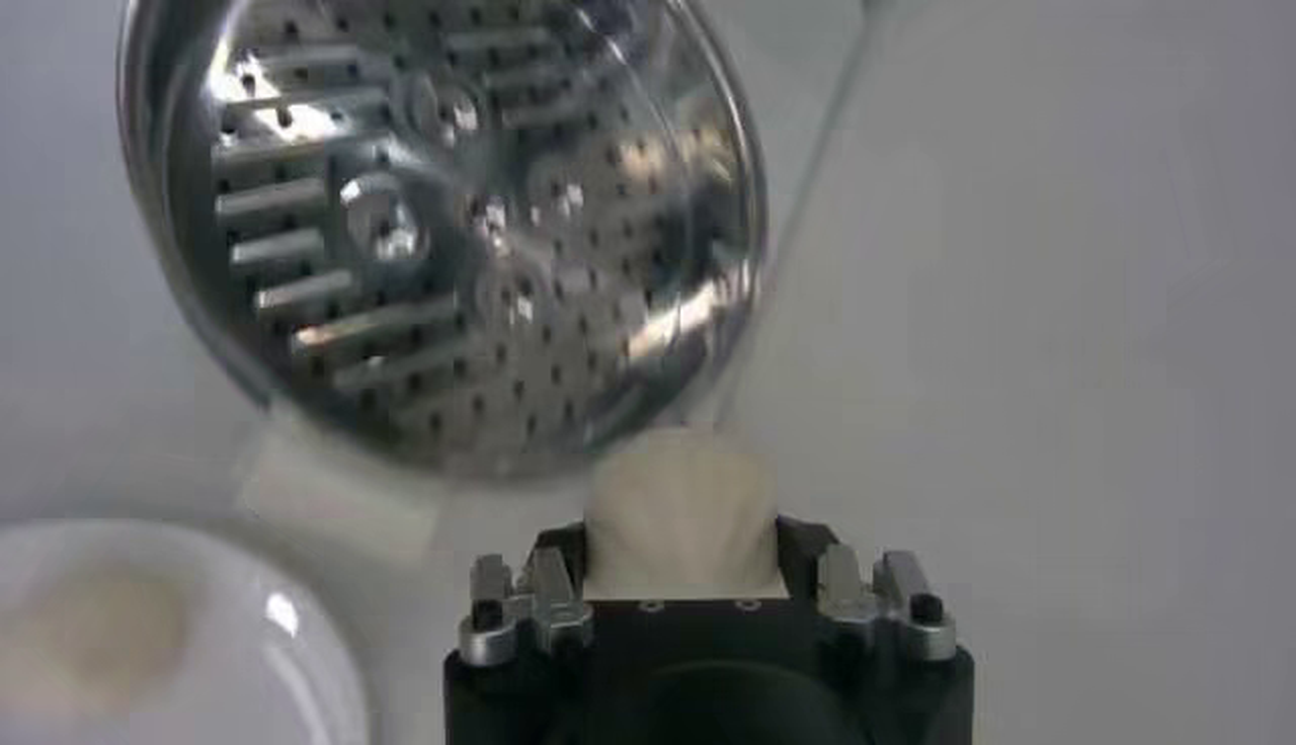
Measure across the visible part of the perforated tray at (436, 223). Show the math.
True size ≈ 28.7 cm
Edge pixels: (152, 239), (766, 239)
Apparent size = 766 - 152 = 614 px
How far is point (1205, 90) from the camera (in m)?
0.413
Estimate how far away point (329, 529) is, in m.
0.281
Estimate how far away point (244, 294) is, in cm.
30.9
